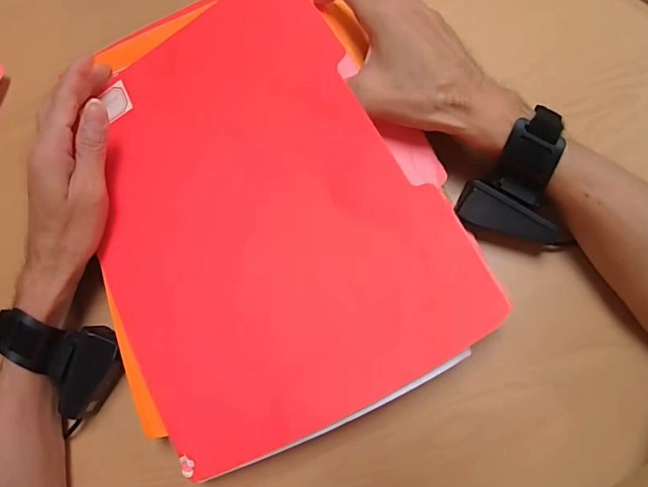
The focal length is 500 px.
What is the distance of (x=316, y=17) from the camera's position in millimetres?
322

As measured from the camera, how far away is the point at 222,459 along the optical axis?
0.285 metres

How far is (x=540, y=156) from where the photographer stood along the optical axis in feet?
0.930

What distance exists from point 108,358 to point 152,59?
0.225 m

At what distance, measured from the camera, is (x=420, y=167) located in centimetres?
33.1

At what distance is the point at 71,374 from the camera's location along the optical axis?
1.020 feet

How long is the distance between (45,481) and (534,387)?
0.339 m

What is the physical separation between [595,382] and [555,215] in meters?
0.123

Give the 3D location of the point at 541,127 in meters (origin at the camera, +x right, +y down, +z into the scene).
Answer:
(0.135, -0.067, 0.284)

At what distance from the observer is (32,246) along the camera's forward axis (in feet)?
0.993

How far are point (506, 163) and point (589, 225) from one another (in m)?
0.068

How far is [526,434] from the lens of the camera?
30.2 cm

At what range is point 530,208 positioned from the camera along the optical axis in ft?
1.014

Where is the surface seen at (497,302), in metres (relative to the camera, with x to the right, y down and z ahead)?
(0.103, 0.038, 0.288)

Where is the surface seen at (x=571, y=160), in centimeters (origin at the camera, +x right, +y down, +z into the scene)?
(15.3, -4.6, 27.8)

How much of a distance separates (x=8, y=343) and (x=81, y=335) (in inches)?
2.08

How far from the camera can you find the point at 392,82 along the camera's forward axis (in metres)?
0.304
